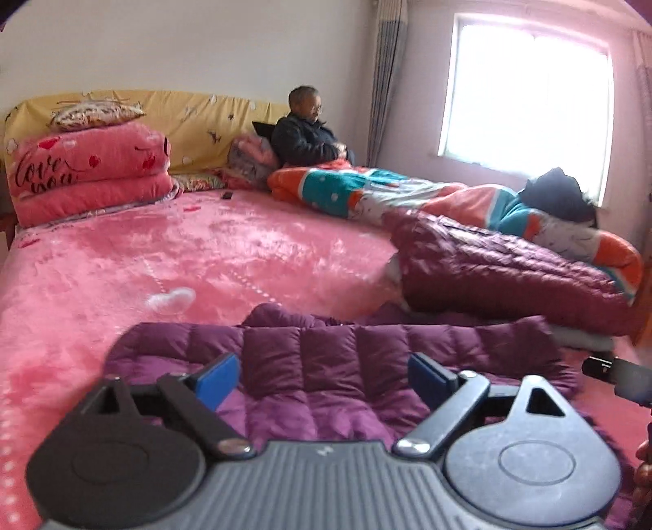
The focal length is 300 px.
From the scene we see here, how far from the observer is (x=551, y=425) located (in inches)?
2.21

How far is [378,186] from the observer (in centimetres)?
104.3

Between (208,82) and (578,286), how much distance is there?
6.018ft

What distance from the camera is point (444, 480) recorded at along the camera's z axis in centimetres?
4.8

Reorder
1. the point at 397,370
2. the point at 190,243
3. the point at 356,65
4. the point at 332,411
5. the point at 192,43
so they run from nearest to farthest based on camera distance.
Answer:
the point at 332,411, the point at 397,370, the point at 190,243, the point at 192,43, the point at 356,65

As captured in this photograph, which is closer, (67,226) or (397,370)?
(397,370)

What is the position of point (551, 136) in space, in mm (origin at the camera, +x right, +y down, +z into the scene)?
(1613, -1070, 1510)

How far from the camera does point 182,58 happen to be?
114.7 cm

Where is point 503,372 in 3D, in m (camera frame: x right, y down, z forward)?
(0.177, 0.084, 0.256)

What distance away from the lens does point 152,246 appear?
1.986ft

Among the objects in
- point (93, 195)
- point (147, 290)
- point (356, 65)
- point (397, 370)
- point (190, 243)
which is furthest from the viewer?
point (356, 65)

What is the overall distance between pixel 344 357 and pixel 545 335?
0.754 ft

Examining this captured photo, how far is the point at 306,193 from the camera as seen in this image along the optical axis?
1084 mm

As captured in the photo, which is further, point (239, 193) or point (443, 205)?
point (239, 193)

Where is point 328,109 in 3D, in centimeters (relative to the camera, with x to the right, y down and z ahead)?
(2.4, -136.1, 204.9)

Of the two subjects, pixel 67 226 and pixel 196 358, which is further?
pixel 67 226

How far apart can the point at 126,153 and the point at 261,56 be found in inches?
49.84

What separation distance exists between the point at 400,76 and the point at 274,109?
3.992 ft

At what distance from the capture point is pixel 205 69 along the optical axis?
4.206ft

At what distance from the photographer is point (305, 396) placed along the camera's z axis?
0.691ft

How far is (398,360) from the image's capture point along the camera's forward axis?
24.5cm

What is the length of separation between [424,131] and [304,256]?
6.833ft

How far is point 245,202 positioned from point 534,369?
1.06m
